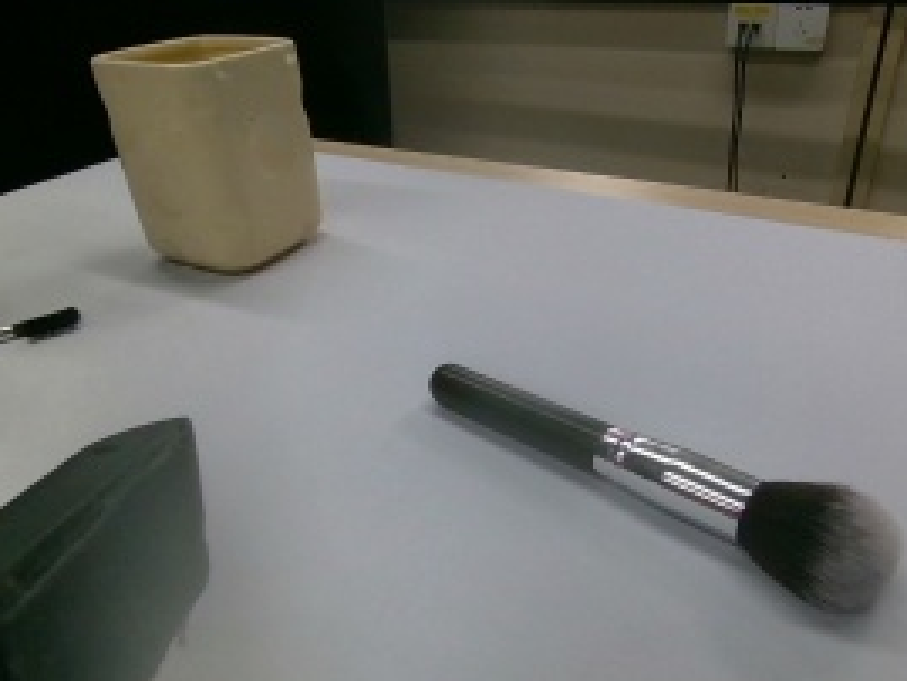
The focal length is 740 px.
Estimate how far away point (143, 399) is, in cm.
30.0
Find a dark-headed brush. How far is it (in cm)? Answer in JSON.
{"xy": [810, 530], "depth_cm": 18.9}
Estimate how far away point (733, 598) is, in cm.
19.9
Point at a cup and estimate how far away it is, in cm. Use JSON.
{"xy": [200, 96], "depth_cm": 34.3}
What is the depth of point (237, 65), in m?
0.351
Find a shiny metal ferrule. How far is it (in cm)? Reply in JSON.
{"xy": [692, 487], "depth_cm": 21.8}
